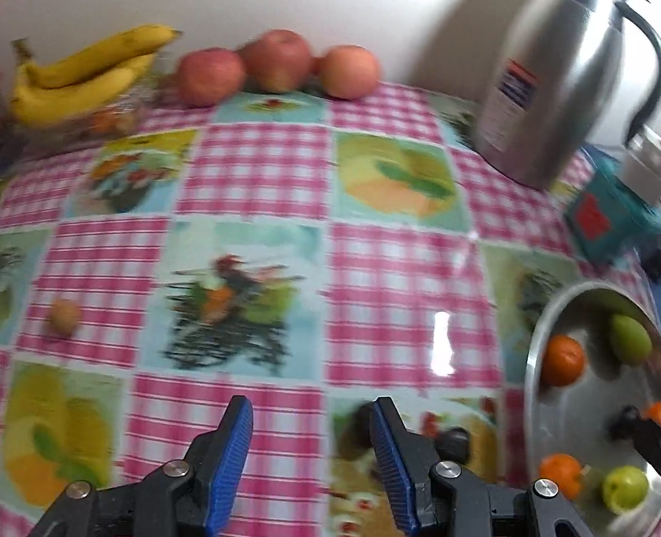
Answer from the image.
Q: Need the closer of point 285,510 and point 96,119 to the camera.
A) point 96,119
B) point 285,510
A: B
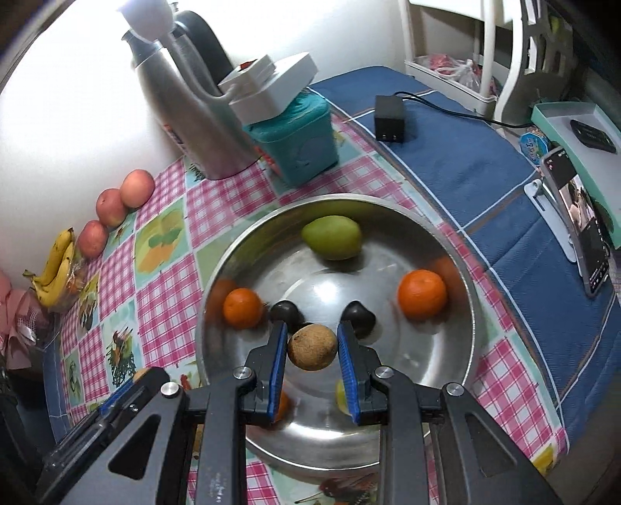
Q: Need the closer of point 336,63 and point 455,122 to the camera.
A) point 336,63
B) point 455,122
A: B
